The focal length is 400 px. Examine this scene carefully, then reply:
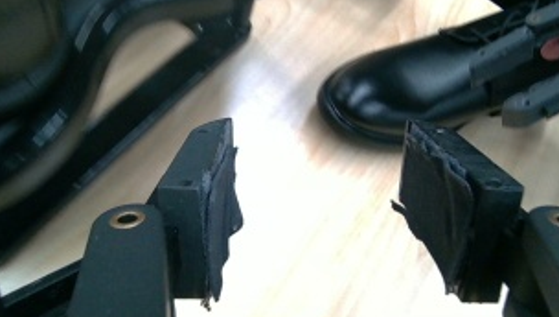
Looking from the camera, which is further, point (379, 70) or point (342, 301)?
point (379, 70)

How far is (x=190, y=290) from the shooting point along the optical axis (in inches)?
3.22

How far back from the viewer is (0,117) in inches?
5.98

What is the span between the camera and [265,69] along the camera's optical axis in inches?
13.74

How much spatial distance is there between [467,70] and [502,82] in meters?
0.03

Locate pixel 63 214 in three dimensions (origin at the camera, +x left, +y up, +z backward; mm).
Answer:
(138, -36, -256)

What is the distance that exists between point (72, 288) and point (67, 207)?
21.3 cm

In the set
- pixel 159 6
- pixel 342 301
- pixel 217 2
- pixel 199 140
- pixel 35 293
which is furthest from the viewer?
pixel 342 301

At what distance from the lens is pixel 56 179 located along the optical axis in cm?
25.3

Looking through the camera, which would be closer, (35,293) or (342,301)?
(35,293)

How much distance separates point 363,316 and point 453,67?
20.3cm

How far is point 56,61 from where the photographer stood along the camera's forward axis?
161mm

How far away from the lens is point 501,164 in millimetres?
371

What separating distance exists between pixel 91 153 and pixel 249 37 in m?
0.17

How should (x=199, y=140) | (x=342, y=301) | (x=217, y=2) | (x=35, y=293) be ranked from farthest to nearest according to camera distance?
(x=342, y=301), (x=217, y=2), (x=199, y=140), (x=35, y=293)

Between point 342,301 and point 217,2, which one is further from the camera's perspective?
point 342,301

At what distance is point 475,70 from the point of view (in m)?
0.24

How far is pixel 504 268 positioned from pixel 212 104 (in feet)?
0.88

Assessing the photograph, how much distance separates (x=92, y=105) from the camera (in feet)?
0.62

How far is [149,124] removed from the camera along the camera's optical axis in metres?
0.29

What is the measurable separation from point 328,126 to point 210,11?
5.71 inches

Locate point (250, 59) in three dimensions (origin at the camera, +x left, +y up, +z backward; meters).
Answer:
(0.025, 0.087, -0.350)

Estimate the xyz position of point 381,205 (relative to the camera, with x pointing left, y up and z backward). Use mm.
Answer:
(-81, -37, -320)
